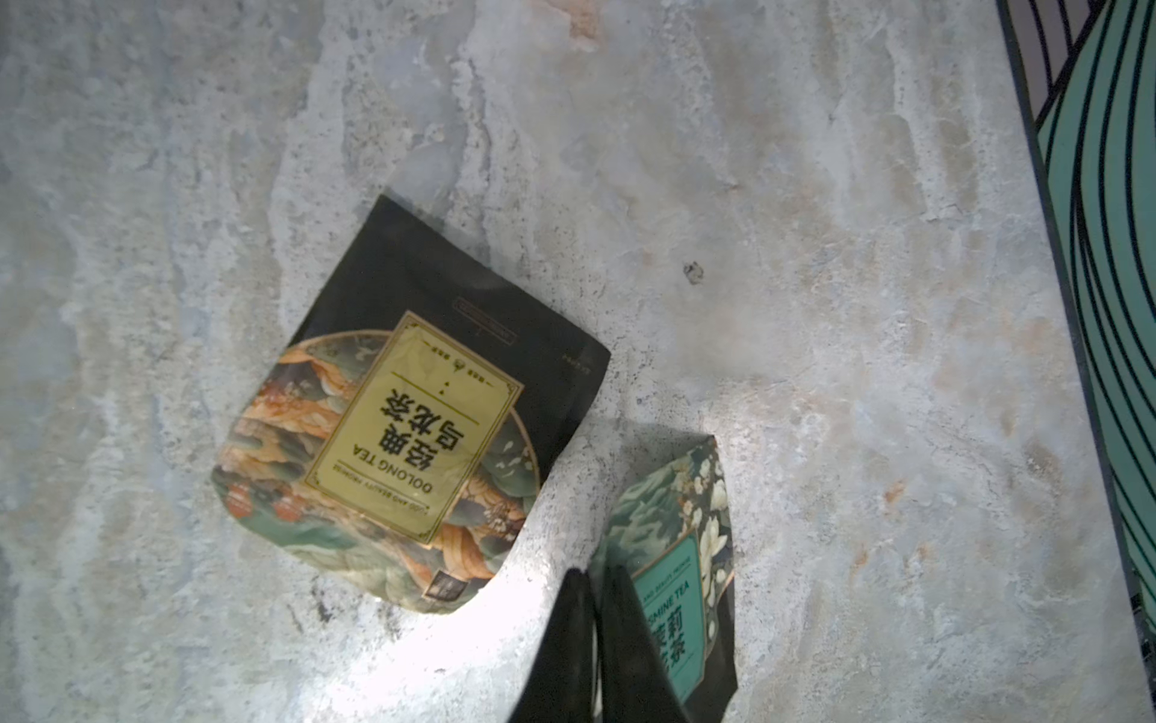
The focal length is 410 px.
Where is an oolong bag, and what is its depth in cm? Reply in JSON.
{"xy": [411, 417], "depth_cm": 11.1}
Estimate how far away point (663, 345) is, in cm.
13.2
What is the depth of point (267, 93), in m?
0.100
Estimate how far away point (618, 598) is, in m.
0.082
